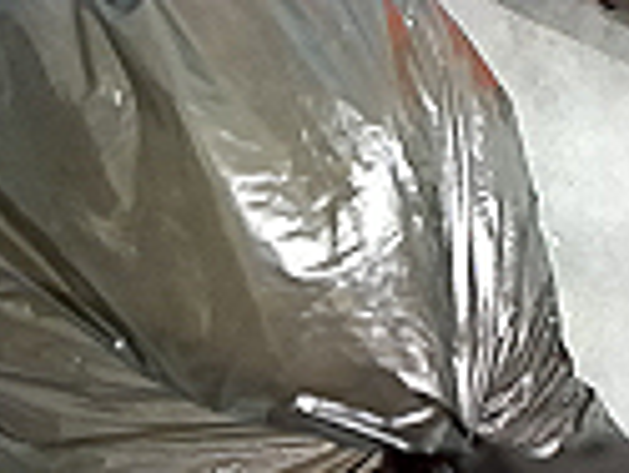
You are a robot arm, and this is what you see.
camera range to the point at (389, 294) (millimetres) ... 126
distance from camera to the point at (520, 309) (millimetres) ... 147
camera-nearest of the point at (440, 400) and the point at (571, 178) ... point at (440, 400)
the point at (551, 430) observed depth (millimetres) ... 142
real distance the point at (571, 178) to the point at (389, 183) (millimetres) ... 1250
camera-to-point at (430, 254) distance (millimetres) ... 134
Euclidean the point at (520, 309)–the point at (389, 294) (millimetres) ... 52
